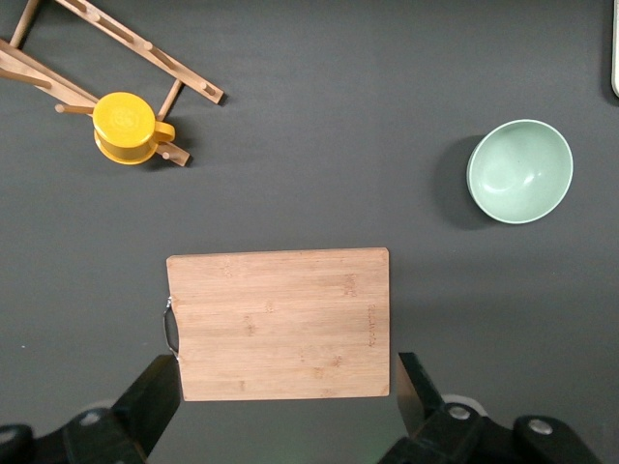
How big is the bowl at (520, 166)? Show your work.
Actual size ≈ 13.2 cm
Edges: (486, 136), (556, 206)
Size in the image = sqrt((556 - 486)^2 + (206 - 136)^2) = 99 px
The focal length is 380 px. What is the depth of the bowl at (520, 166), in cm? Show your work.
Depth = focal length * actual size / size in the image = 380 * 13.2 / 99 = 50.7 cm
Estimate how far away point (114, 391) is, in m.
0.612
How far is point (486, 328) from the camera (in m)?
0.581
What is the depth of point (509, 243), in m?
0.557
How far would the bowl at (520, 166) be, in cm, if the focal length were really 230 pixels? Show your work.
Depth = focal length * actual size / size in the image = 230 * 13.2 / 99 = 30.7 cm
